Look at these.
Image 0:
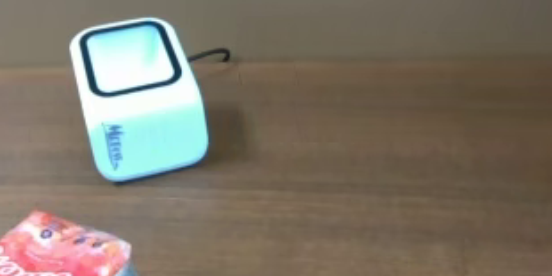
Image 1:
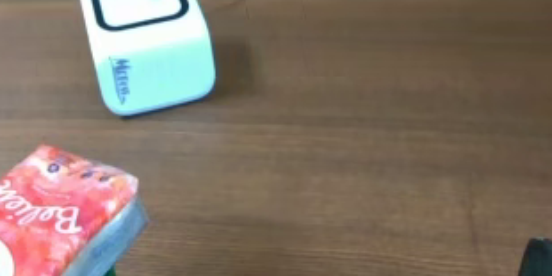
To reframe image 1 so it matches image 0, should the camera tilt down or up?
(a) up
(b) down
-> a
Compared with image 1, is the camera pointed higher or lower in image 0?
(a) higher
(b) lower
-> a
